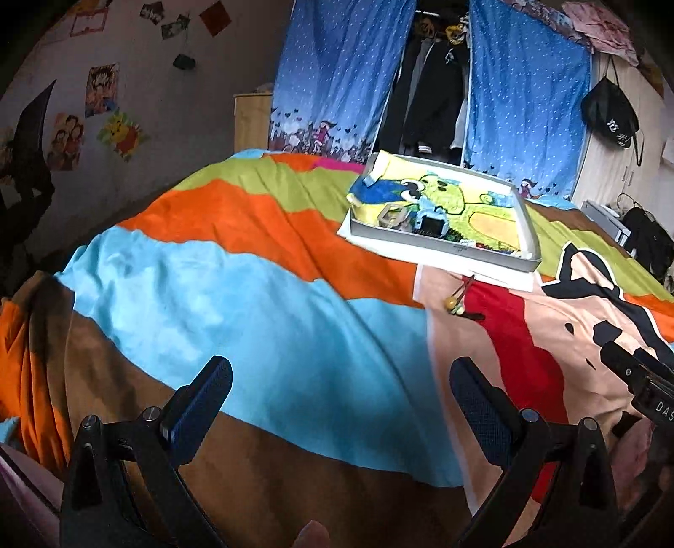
- pixel [442, 339] depth from viewpoint (centimeters): 27.3
- distance pixel [369, 243] to pixel [177, 371] (centimeters): 33.0
- pixel [453, 190] z distance from camera (centimeters): 49.9
